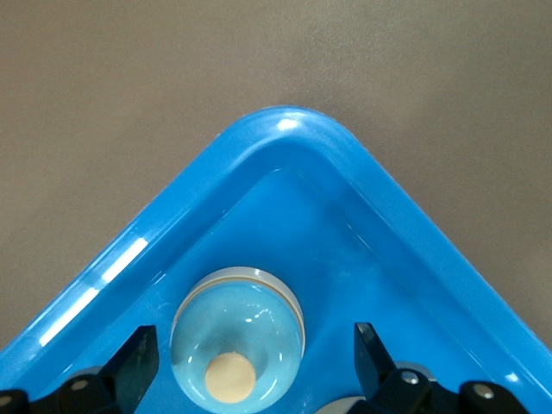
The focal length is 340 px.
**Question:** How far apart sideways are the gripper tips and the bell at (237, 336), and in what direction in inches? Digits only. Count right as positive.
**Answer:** -0.2

